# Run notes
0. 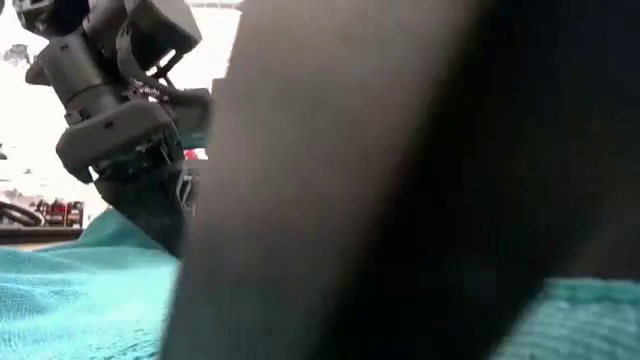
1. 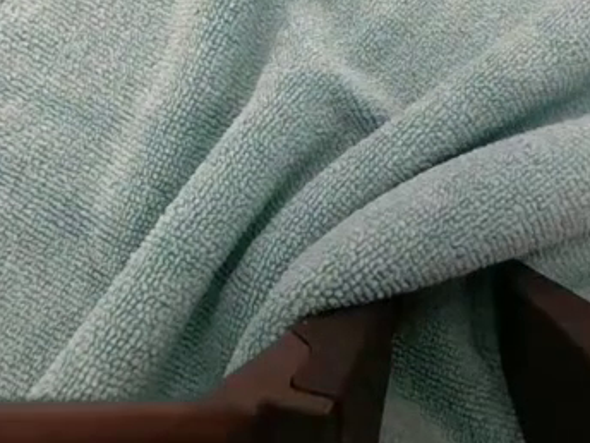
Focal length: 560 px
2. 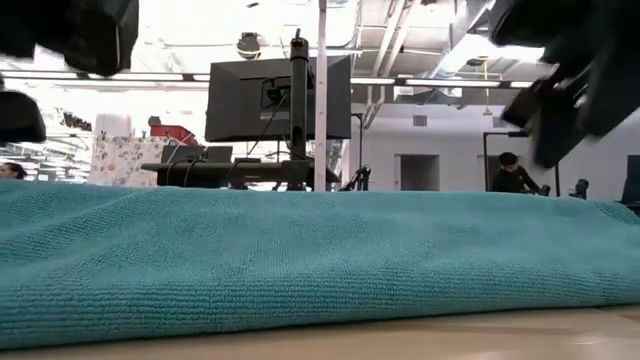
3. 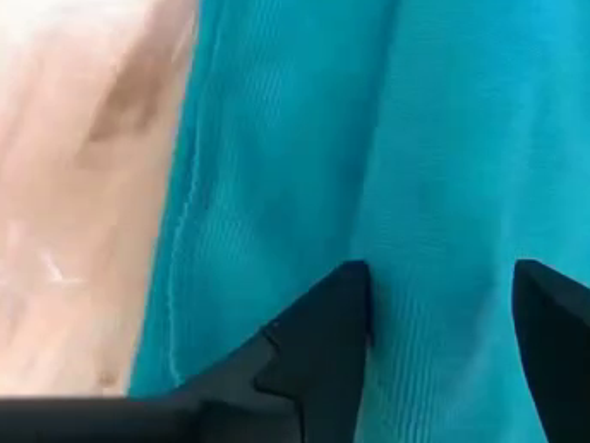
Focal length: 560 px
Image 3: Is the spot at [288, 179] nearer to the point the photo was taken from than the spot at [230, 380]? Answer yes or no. no
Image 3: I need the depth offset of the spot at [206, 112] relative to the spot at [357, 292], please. Estimated 1.1 in.
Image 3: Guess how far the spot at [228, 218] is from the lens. About 4.8 in.
